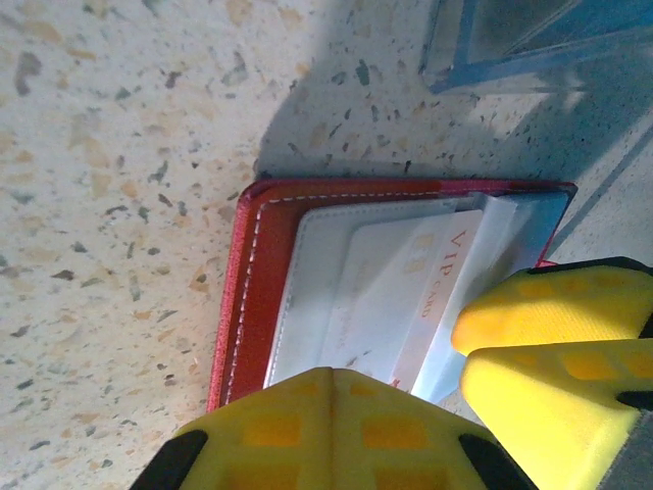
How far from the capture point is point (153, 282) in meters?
0.072

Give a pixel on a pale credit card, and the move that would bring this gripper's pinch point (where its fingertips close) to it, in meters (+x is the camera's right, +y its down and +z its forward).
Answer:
(398, 286), offset (0.019, -0.023, 0.017)

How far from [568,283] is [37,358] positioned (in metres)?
0.146

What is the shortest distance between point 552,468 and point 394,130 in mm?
90

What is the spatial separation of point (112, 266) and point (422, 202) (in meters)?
0.070

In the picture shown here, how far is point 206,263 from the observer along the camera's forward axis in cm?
7.7

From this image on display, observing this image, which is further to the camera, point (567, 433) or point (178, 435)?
point (567, 433)

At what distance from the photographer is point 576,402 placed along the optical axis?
90mm

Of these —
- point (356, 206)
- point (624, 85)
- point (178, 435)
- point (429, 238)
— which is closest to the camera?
point (178, 435)

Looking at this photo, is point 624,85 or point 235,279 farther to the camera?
point 624,85

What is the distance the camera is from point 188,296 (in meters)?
0.078

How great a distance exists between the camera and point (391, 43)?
7.8 centimetres

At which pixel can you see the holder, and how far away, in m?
(510, 41), 0.101 m

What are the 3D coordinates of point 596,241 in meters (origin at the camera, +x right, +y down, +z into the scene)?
(0.176, -0.002, 0.257)

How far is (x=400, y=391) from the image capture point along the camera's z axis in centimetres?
7.7

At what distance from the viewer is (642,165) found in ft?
0.780

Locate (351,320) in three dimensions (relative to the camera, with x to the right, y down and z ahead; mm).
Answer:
(7, 20, 103)

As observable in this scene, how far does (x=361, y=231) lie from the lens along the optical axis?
9.0 cm

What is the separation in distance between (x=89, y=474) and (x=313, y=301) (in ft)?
0.198
